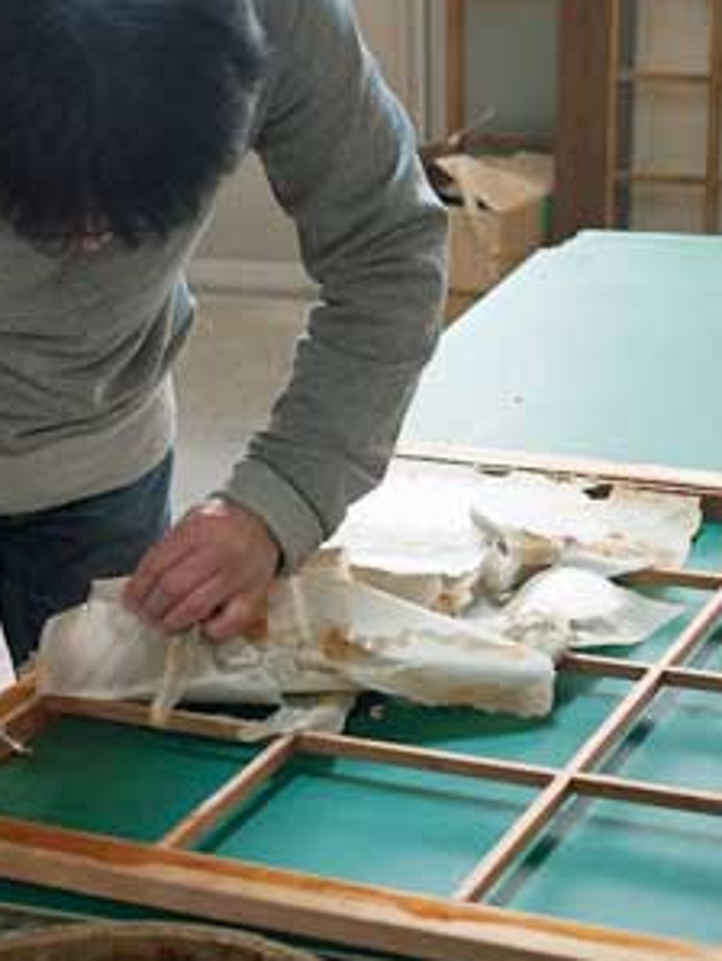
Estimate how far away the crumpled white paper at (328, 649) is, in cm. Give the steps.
Edges: (38, 646), (556, 665)
Physical size ≈ 39.2 cm
Size in the image = √((556 - 38)² + (665 - 646)²) = 518 px
Focal length ≈ 2100 px
Depth = focal length · physical size / size in the image = 2100 · 39.2 / 518 = 158.9 cm
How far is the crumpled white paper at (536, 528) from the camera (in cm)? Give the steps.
Edges: (343, 523), (685, 566)
Physical size ≈ 30.5 cm
Size in the image = √((685 - 343)² + (566 - 523)²) = 345 px
Depth = focal length · physical size / size in the image = 2100 · 30.5 / 345 = 185.7 cm
